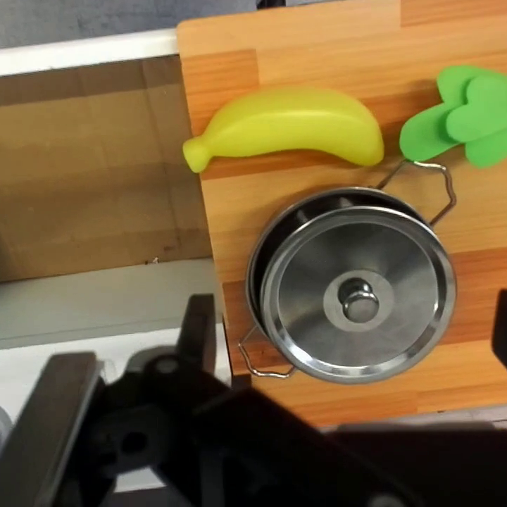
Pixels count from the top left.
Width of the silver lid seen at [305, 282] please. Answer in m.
I'd estimate 0.097 m.
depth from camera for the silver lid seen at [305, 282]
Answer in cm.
About 26.3 cm.
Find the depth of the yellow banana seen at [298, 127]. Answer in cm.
Approximately 24.1 cm.
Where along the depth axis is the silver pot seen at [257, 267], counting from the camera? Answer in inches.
Depth: 10.5 in.
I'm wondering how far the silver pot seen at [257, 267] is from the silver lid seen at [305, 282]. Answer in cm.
It's about 2.6 cm.
